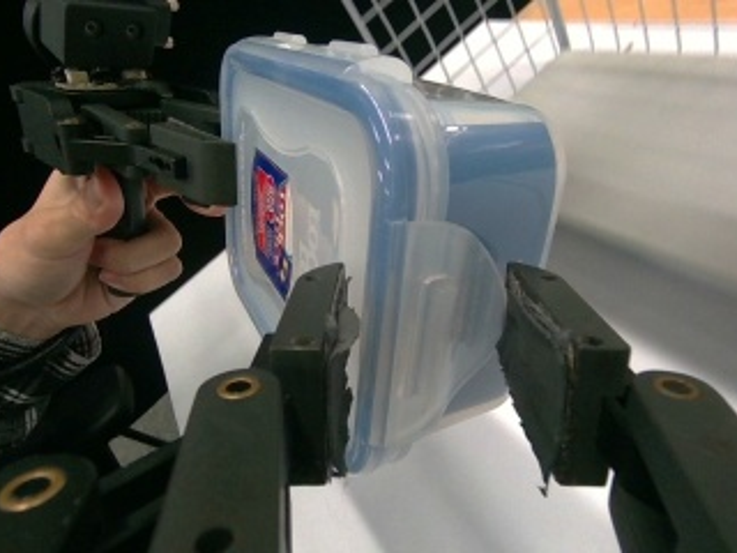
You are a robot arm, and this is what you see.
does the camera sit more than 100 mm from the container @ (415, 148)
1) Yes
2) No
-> 2
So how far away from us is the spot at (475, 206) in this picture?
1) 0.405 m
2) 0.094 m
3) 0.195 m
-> 2
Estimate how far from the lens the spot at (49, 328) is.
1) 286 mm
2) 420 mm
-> 1
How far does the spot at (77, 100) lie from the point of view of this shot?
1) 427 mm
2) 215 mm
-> 2
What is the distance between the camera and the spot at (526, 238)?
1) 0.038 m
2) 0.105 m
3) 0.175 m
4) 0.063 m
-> 2
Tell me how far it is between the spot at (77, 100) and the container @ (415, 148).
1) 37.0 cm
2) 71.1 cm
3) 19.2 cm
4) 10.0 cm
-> 3
